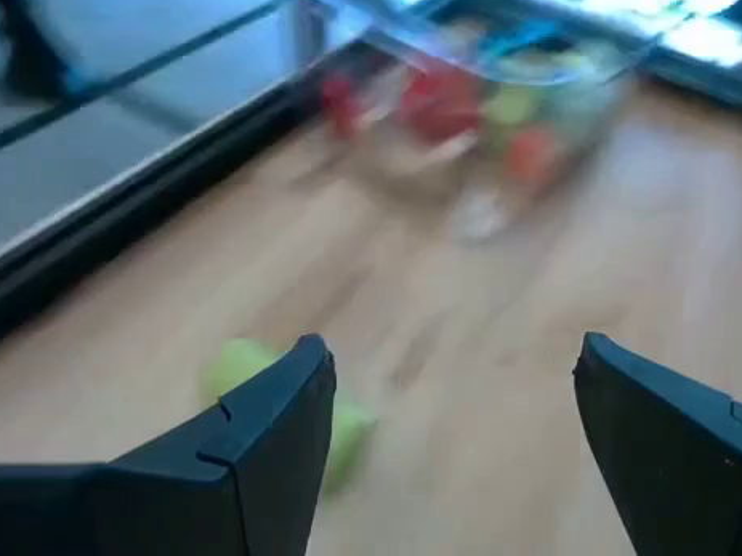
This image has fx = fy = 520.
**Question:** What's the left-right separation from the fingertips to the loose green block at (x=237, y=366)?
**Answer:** 76 mm left.

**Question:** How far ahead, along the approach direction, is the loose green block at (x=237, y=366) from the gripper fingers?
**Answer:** Roughly 80 mm.

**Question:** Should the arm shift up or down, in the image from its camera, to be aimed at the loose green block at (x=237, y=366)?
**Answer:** Down.

